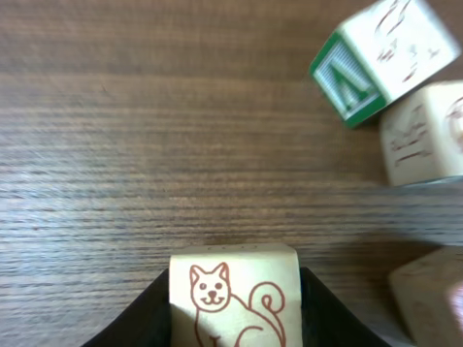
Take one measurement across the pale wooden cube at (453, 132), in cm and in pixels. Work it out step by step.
Physical size ≈ 3.1 cm
Edge pixels: (446, 81), (460, 176)
Size in pixels = √((460 - 446)² + (176 - 81)²) = 96 px
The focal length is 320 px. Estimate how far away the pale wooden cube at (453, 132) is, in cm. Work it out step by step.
Depth = focal length · physical size / size in pixels = 320 · 3.1 / 96 = 10.3 cm
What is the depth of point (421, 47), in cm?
10.3
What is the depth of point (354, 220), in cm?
12.3
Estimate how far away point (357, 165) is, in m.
0.127
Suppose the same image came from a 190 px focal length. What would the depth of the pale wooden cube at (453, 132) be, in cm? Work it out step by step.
Depth = focal length · physical size / size in pixels = 190 · 3.1 / 96 = 6.1 cm
